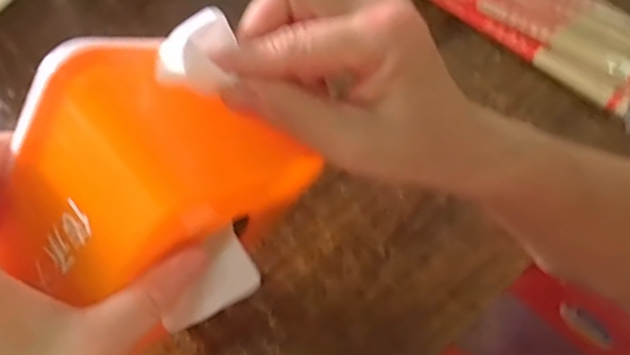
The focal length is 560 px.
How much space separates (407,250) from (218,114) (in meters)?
0.182

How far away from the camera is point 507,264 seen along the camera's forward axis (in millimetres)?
353

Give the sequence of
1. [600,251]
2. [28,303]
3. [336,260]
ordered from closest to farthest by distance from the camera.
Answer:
[28,303] → [600,251] → [336,260]

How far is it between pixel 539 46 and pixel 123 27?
32.7 centimetres

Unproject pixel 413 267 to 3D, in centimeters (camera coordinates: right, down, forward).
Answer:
(5.9, 5.6, 35.4)

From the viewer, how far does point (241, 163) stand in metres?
0.228

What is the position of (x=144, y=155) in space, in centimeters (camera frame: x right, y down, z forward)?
(-6.5, -0.8, 20.6)

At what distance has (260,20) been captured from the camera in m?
0.226

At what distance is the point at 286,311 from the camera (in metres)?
0.332

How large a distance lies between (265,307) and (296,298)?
0.77 inches

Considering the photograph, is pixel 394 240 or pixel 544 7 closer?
pixel 394 240

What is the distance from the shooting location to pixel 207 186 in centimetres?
22.1

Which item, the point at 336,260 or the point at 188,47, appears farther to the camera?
the point at 336,260

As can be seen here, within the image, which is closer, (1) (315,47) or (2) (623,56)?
(1) (315,47)

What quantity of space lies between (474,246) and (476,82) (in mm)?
141

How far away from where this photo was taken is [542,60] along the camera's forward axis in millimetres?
440

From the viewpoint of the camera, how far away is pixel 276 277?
34.3 cm

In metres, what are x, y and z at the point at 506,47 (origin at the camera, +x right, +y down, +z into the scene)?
(0.144, -0.100, 0.452)

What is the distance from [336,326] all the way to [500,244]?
0.370 ft

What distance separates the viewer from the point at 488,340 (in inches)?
39.29

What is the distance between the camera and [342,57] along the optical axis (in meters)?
0.211

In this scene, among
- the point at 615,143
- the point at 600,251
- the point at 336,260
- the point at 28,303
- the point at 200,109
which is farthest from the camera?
the point at 615,143

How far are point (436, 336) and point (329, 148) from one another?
16.5 centimetres
